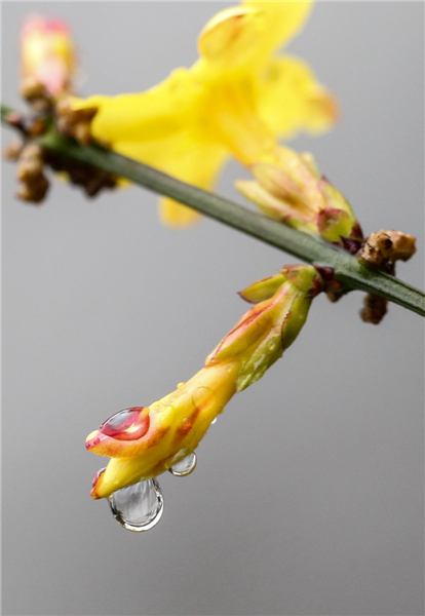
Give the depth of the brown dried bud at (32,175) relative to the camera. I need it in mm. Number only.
82
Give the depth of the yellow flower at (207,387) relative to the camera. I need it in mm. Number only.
65
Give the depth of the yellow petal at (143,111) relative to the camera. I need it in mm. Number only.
80
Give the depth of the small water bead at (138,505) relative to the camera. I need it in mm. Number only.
63
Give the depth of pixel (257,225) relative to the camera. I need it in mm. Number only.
69
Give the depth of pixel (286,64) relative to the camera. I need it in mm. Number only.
88
